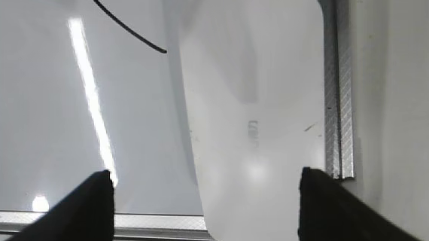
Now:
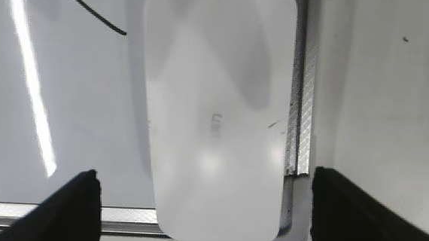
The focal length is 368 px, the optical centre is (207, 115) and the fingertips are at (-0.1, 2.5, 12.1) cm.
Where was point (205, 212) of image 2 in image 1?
[251, 216]
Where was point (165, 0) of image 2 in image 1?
[197, 18]
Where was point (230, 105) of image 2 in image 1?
[265, 112]
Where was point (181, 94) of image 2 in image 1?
[218, 103]
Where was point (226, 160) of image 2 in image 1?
[267, 165]
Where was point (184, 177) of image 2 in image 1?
[231, 185]
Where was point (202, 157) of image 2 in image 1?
[244, 162]
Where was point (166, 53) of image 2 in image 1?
[201, 66]
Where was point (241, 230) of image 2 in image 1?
[288, 233]
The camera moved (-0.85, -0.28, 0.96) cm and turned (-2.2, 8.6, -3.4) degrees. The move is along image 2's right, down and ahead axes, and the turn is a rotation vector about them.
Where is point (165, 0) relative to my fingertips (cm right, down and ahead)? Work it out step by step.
Match in image 1: (197, 18)
Lens distortion: small
With the camera's turn undone = (197, 18) rotated by (2.2, -8.6, 3.4) degrees = (147, -1)
Parallax in x = 147 - 165 = -18 px
Pixels from centre = 147 - 207 = -60 px
Depth = (focal length × move right - pixels from centre × move ahead) / parallax = (368 × (-0.85) - (-60) × 0.96) / (-18) = (-312.8 - (-57.6)) / (-18) = -255.2 / (-18) = 14.2 cm
Right of the camera = (x - centre x) × depth / focal length = (165 - 207) × 14.2 / 368 = -1.6 cm
Down from the camera = (y - centre y) × depth / focal length = (0 - 115) × 14.2 / 368 = -4.4 cm
From the fingertips = (right, down, depth) - fingertips = (-1.6, -4.4, 14.2) - (-0.1, 2.5, 12.1) = (-1.5, -6.9, 2.1) cm
If I closed now, would that point be between the fingertips? no
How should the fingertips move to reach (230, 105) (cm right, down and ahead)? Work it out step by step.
Match in image 1: (265, 112)
Lens distortion: small
With the camera's turn undone = (265, 112) rotated by (2.2, -8.6, 3.4) degrees = (210, 100)
Parallax in x = 210 - 230 = -20 px
Pixels from centre = 210 - 207 = 3 px
Depth = (focal length × move right - pixels from centre × move ahead) / parallax = (368 × (-0.85) - 3 × 0.96) / (-20) = (-312.8 - 2.88) / (-20) = -315.68 / (-20) = 15.8 cm
Right of the camera = (x - centre x) × depth / focal length = (230 - 207) × 15.8 / 368 = 1.0 cm
Down from the camera = (y - centre y) × depth / focal length = (105 - 115) × 15.8 / 368 = -0.4 cm
From the fingertips = (right, down, depth) - fingertips = (1.0, -0.4, 15.8) - (-0.1, 2.5, 12.1) = (1.1, -2.9, 3.7) cm
If I closed now, would that point be between the fingertips? no
